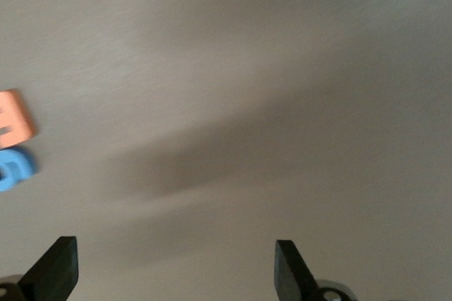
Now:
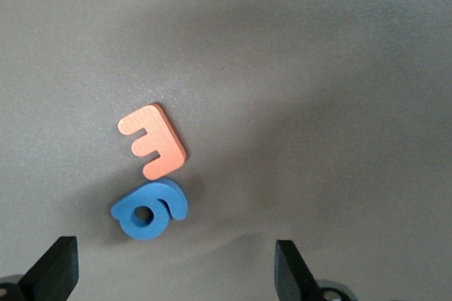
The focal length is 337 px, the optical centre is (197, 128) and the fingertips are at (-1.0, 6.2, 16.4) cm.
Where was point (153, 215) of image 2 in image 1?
[4, 174]
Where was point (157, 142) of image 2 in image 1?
[8, 120]
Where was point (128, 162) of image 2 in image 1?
out of view
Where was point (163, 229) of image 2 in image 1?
[13, 185]
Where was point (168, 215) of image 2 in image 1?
[17, 175]
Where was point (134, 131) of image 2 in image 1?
out of view
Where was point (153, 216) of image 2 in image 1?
[5, 175]
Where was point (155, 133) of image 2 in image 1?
[7, 112]
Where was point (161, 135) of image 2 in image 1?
[12, 115]
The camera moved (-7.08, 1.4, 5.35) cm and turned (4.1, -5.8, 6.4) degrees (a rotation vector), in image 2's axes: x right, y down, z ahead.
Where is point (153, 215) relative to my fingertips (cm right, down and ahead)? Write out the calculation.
Match in image 1: (4, 174)
Lens distortion: small
With the camera's turn undone = (4, 174) rotated by (-4.1, 5.8, -6.4) degrees = (52, 215)
Disparity in x = 52 − 153 = -101 px
Pixels from centre = 52 − 197 = -145 px
Depth = (focal length × move right − pixels from centre × move ahead) ÷ disparity = (337 × (-7.08) − (-145) × 5.35) ÷ (-101) = (-2385.96 − (-775.75)) ÷ (-101) = -1610.21 ÷ (-101) = 15.9 cm
Right of the camera = (x − centre x) × depth ÷ focal length = (153 − 197) × 15.9 ÷ 337 = -2.1 cm
Down from the camera = (y − centre y) × depth ÷ focal length = (215 − 128) × 15.9 ÷ 337 = 4.1 cm
Offset = (right, down, depth) − fingertips = (-2.1, 4.1, 15.9) − (-1.0, 6.2, 16.4) = (-1.1, -2.1, -0.5) cm
If I closed now, would that point be between the fingertips? no
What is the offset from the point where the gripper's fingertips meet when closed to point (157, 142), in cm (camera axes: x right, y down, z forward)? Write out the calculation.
Match in image 1: (8, 120)
Lens distortion: small
With the camera's turn undone = (8, 120) rotated by (-4.1, 5.8, -6.4) degrees = (52, 162)
Disparity in x = 52 − 157 = -105 px
Pixels from centre = 52 − 197 = -145 px
Depth = (focal length × move right − pixels from centre × move ahead) ÷ disparity = (337 × (-7.08) − (-145) × 5.35) ÷ (-105) = (-2385.96 − (-775.75)) ÷ (-105) = -1610.21 ÷ (-105) = 15.3 cm
Right of the camera = (x − centre x) × depth ÷ focal length = (157 − 197) × 15.3 ÷ 337 = -1.8 cm
Down from the camera = (y − centre y) × depth ÷ focal length = (142 − 128) × 15.3 ÷ 337 = 0.6 cm
Offset = (right, down, depth) − fingertips = (-1.8, 0.6, 15.3) − (-1.0, 6.2, 16.4) = (-0.8, -5.6, -1.1) cm
If I closed now, would that point be between the fingertips? no
